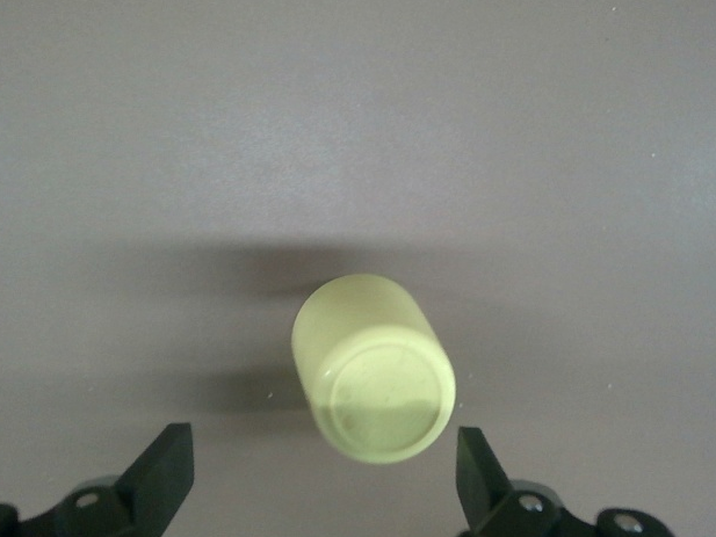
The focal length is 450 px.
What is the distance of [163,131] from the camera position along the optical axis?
22.9 cm

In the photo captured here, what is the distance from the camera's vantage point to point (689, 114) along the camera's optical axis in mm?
257

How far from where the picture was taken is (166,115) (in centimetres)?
22.8

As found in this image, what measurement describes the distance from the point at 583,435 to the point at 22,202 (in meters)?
0.341

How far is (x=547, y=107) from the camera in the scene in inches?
9.76

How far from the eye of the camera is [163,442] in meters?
0.133

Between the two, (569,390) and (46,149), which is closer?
(46,149)

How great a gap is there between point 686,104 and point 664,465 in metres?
0.222

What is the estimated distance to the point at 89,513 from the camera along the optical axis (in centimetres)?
10.0

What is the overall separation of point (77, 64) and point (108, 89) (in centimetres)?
1.8

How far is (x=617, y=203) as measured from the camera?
25.9 centimetres

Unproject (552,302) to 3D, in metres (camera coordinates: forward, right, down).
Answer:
(0.261, 0.114, 0.020)

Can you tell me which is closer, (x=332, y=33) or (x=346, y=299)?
(x=346, y=299)

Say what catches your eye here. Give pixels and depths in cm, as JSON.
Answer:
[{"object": "yellow cup", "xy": [375, 371], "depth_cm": 17.0}]

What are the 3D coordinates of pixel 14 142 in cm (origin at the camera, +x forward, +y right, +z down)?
(22.2, -17.1, -6.3)

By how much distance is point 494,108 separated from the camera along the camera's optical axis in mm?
245

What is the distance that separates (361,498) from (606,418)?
0.518 feet

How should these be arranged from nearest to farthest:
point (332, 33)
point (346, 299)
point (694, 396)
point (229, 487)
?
point (346, 299) → point (332, 33) → point (229, 487) → point (694, 396)
